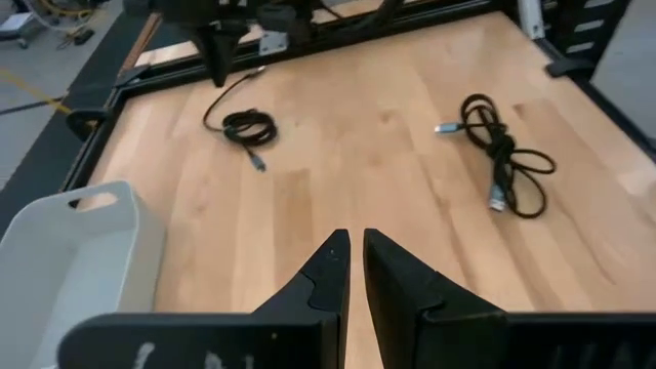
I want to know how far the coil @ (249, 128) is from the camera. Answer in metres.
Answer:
0.508
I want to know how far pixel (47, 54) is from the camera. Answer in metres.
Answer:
3.208
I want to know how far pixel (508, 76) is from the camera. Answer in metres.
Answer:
0.480
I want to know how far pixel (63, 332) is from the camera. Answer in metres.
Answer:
0.356
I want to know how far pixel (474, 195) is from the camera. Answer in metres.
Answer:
0.368
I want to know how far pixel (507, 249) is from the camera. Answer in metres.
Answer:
0.323
